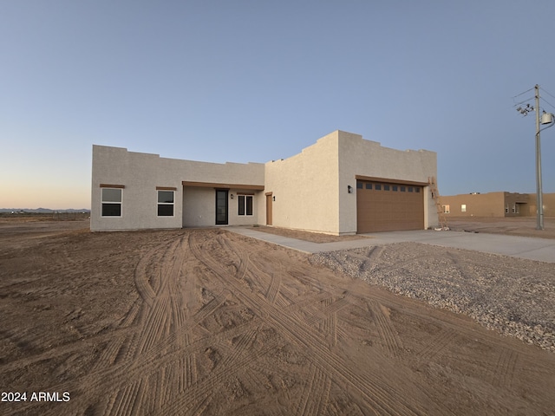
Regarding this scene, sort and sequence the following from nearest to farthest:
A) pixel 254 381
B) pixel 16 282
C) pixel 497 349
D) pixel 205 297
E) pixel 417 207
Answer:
pixel 254 381, pixel 497 349, pixel 205 297, pixel 16 282, pixel 417 207

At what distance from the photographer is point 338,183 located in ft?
35.2

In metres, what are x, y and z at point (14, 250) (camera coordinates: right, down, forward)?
(-9.21, 1.50, 7.77)

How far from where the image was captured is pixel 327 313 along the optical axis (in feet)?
10.4

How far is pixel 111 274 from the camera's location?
198 inches

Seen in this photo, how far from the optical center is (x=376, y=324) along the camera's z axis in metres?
2.85

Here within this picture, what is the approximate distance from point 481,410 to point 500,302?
8.49ft

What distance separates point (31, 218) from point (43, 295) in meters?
43.9

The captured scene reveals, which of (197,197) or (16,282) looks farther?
(197,197)

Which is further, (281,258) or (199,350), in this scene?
(281,258)

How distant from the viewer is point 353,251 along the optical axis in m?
7.09

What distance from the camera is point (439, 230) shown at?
13.0 meters

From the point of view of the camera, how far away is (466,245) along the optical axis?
25.8 ft

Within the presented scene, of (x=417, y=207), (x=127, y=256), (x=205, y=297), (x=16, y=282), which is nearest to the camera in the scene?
(x=205, y=297)

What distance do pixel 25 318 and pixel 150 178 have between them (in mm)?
12640

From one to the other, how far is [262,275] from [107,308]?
2767 millimetres

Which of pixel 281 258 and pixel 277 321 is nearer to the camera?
pixel 277 321

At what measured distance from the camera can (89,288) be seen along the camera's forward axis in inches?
163

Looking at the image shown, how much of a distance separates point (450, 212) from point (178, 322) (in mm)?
47592

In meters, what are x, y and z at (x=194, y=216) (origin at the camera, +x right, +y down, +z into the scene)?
(-6.04, 0.60, 16.19)

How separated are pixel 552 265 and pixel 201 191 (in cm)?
1665

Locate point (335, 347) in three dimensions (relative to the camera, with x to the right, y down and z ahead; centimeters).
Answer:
(61, 149, 236)

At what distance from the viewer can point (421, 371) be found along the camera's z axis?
6.53ft
